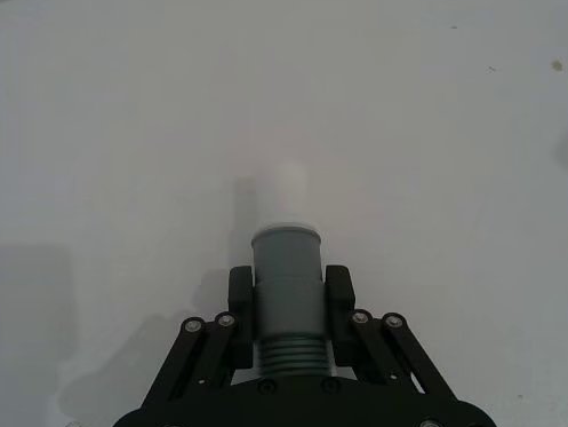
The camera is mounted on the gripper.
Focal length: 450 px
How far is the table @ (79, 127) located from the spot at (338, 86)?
130 millimeters
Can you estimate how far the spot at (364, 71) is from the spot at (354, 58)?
9 millimeters
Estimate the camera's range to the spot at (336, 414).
104 millimeters
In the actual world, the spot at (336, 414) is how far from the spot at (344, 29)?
198 millimeters
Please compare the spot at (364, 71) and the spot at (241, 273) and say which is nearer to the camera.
The spot at (241, 273)
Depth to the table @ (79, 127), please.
222 millimeters
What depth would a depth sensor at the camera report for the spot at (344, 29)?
239 millimeters
